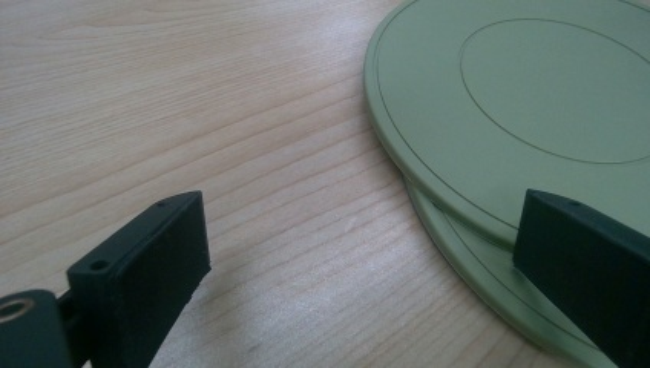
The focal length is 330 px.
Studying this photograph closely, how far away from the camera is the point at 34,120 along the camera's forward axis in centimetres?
14.1

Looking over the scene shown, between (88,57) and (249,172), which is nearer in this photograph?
(249,172)

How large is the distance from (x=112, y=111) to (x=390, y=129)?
0.12 metres

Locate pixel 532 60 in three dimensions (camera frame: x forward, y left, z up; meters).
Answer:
(0.141, -0.090, 0.053)

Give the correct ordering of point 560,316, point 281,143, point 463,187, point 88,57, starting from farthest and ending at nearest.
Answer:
point 88,57 > point 281,143 > point 463,187 > point 560,316

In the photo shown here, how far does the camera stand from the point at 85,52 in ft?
0.54

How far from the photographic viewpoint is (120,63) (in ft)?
0.53

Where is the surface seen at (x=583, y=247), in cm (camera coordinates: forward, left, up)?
(6.9, -5.5, -1.3)

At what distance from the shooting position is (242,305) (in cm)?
10.4

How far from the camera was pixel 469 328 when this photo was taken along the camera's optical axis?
10.2 cm

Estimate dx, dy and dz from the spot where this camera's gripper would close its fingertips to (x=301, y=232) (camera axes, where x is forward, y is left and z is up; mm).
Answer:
(5, 19, -11)

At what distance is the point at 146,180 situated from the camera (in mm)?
127

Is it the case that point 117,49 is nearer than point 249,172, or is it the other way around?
point 249,172

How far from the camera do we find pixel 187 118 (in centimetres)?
14.3

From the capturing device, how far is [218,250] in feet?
0.37

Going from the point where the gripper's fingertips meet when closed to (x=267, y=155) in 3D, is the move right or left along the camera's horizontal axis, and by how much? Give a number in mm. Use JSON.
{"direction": "left", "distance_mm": 33}

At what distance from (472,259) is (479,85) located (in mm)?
68

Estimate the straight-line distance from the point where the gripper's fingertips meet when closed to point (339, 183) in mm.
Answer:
18

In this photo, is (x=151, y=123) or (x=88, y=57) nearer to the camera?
(x=151, y=123)

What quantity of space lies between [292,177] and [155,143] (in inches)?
2.33

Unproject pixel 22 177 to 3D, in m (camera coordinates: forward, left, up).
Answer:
(0.126, 0.116, 0.002)

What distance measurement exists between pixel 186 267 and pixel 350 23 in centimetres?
15.6

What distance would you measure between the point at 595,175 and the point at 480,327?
5.9 cm

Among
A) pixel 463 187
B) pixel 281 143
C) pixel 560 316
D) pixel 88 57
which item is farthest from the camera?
pixel 88 57

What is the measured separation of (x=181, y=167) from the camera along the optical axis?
0.427 feet

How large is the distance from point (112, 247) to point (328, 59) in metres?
0.14

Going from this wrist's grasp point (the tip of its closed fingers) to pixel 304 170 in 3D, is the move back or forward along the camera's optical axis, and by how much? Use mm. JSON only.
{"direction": "forward", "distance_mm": 18}
